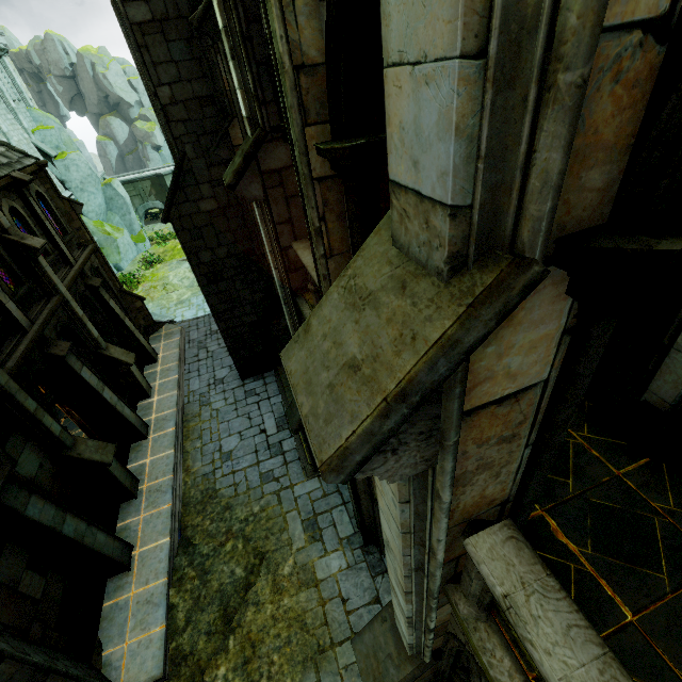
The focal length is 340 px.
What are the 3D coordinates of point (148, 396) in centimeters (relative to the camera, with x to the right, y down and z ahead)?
(-863, 251, 1530)

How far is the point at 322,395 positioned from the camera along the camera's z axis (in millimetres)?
1619

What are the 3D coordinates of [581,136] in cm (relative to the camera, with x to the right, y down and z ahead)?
(72, -61, 102)

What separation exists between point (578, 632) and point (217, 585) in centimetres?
1019

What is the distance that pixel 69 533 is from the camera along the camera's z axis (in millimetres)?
8391

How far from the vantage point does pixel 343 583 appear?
9070mm

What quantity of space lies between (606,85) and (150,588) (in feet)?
41.7

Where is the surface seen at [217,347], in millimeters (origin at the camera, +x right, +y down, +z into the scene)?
(-6553, 369, 18156)

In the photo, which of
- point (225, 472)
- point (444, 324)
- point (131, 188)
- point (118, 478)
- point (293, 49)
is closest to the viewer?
point (444, 324)

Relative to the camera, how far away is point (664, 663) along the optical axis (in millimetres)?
2596

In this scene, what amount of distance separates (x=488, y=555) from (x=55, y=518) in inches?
404

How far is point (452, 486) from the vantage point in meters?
1.90

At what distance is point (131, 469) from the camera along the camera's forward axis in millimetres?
12492

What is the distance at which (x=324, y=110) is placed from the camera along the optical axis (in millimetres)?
3486

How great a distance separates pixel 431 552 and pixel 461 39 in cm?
291

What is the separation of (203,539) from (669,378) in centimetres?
1179

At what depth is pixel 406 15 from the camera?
1.05 metres

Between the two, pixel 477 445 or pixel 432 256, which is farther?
pixel 477 445

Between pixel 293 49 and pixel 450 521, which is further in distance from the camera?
pixel 293 49

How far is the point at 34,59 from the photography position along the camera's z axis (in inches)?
2147

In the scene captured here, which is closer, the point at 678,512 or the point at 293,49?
the point at 293,49

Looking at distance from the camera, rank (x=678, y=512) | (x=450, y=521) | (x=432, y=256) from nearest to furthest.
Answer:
(x=432, y=256) → (x=450, y=521) → (x=678, y=512)

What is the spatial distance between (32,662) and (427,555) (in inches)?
321
